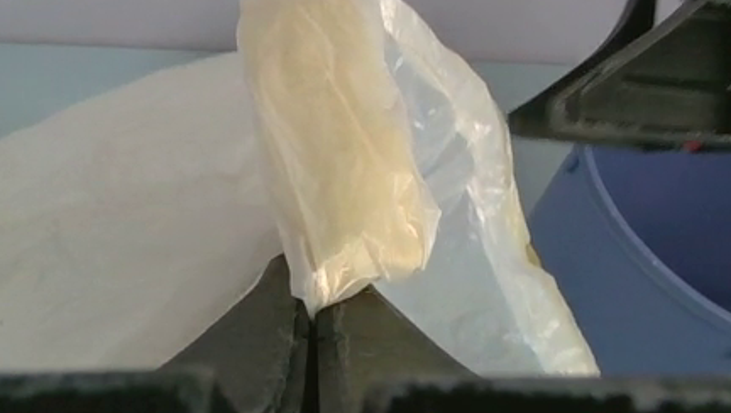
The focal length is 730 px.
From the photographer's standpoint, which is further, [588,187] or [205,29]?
[205,29]

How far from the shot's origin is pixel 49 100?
747 millimetres

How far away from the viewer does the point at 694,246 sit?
0.76 m

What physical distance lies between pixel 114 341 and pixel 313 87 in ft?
1.02

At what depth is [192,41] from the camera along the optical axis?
0.84 m

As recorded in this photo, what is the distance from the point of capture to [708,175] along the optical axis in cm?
72.7

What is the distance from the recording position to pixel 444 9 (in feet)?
2.98

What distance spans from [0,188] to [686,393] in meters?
0.42

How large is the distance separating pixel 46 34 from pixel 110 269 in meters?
0.51

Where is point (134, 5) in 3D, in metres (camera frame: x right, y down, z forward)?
(-0.258, -0.224, 0.783)

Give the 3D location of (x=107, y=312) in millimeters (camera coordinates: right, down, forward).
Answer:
(-140, 57, 390)

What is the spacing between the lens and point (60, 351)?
1.275 feet

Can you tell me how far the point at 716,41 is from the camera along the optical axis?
0.32 m

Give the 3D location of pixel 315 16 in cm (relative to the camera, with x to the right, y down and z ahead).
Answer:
(-0.9, -3.4, 12.7)

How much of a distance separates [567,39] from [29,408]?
105.9cm

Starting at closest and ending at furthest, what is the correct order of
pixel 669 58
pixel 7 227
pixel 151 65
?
pixel 669 58, pixel 7 227, pixel 151 65

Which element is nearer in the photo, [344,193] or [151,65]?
[344,193]

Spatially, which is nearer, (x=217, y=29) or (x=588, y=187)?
(x=588, y=187)

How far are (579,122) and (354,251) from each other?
9.31 inches

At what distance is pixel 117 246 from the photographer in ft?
1.28

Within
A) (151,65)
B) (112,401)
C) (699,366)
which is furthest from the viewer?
(151,65)

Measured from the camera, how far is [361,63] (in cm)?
12.1

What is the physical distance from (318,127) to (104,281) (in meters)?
0.31
